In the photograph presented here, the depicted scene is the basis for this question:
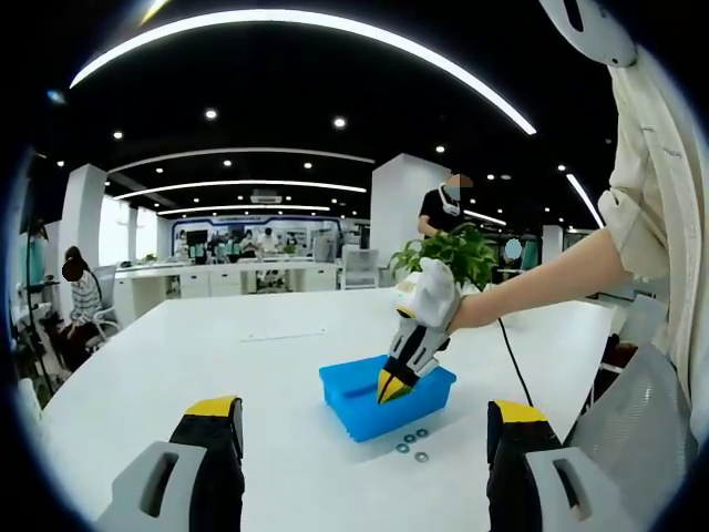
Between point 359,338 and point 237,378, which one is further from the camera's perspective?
point 359,338

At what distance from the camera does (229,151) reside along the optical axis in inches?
113.07

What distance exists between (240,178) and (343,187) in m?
2.399

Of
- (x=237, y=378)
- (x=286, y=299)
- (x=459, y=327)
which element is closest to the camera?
(x=459, y=327)

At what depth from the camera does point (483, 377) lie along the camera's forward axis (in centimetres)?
38.5

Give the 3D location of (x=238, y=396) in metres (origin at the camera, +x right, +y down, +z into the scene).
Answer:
(-0.205, 0.169, 0.301)

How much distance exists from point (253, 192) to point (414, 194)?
391.1 centimetres

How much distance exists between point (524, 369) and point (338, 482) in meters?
0.423

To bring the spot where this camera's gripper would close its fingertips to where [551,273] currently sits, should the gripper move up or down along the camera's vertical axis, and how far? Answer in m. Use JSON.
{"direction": "up", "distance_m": 0.081}

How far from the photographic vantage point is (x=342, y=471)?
0.192 meters

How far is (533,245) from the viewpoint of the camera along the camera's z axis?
60.52 inches

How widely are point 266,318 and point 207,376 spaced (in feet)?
1.238

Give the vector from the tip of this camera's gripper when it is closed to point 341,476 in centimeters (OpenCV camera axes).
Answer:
(-3.1, 13.6, 7.0)

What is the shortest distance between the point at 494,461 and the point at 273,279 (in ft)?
15.852

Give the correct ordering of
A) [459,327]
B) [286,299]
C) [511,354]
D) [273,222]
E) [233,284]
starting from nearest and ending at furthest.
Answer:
[459,327] < [511,354] < [286,299] < [233,284] < [273,222]

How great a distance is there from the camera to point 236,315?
0.711m

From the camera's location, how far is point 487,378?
381 mm

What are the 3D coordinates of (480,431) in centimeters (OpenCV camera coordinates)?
(15.0, 19.1, 24.5)

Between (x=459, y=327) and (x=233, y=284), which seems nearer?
(x=459, y=327)

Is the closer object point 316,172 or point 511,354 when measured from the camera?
point 511,354

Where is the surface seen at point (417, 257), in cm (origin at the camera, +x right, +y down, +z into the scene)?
(18.0, -11.7, 84.0)

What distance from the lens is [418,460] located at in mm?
209

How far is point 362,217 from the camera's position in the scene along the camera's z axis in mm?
5475

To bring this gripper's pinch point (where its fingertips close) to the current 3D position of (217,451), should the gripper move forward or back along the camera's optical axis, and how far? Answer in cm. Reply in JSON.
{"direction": "back", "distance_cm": 6.2}

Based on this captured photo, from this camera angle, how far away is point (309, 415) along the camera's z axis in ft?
0.942

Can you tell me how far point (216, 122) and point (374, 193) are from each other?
2.992m

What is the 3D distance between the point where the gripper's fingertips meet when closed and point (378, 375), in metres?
0.267
